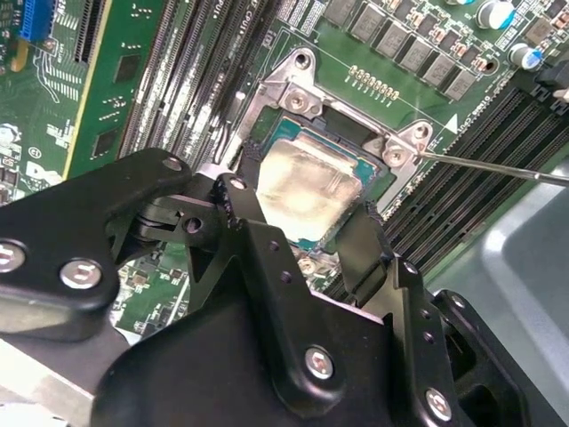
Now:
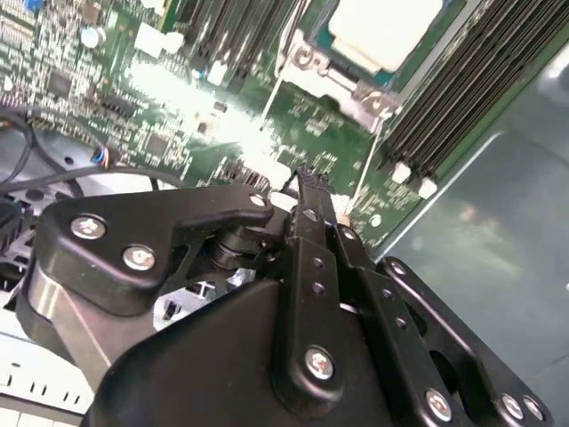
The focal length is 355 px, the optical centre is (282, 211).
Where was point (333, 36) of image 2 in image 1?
hidden
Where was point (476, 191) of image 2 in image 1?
hidden
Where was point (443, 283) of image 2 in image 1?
hidden
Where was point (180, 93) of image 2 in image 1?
hidden
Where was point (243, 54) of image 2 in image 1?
hidden
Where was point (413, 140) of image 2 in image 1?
hidden
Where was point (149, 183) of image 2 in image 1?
hidden
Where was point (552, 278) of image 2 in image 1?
hidden
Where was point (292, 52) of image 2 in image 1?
hidden
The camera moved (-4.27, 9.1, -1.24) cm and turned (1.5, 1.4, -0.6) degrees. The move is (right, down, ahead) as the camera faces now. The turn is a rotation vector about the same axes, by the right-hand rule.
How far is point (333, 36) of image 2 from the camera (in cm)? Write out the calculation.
In image 1: hidden, so can't triangulate
Estimated depth ≈ 17.3 cm
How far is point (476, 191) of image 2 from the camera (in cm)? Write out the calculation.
In image 1: hidden, so can't triangulate
Estimated depth ≈ 21.9 cm
